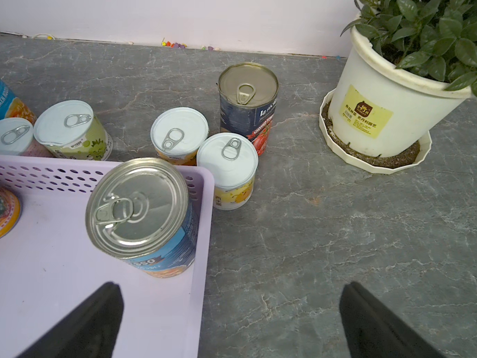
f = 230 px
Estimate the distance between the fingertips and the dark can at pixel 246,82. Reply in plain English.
Roughly 241 millimetres.

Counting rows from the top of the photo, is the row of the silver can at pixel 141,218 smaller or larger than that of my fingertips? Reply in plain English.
The row number is smaller for the silver can at pixel 141,218.

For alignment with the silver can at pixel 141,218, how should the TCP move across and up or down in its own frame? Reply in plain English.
Shift 75 millimetres to the left and 36 millimetres down.

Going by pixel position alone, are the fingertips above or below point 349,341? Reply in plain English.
The fingertips appear above point 349,341 in the shot.

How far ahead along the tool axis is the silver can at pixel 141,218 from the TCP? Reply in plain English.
The silver can at pixel 141,218: 92 millimetres.

